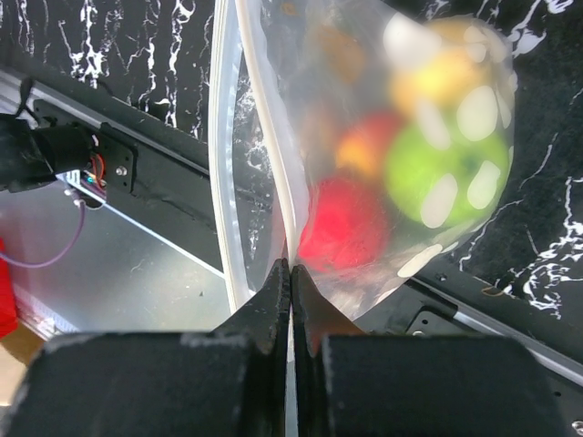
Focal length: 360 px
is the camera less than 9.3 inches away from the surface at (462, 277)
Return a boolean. False
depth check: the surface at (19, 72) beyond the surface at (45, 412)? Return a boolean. True
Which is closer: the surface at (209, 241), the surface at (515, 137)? surface at (515, 137)
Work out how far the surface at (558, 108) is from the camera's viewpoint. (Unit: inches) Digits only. 11.0
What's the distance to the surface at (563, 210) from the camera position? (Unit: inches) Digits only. 11.9
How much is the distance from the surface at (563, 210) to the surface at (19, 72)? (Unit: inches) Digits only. 28.4
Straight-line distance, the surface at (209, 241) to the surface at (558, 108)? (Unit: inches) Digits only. 15.7
